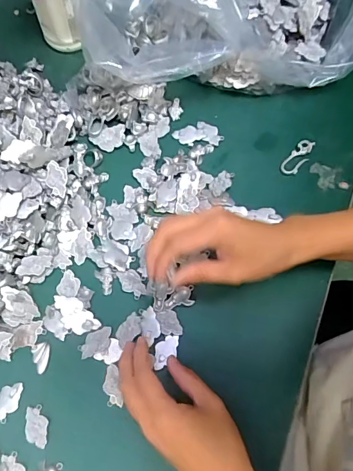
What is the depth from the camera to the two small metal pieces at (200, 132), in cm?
48.5
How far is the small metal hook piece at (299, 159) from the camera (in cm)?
47.1
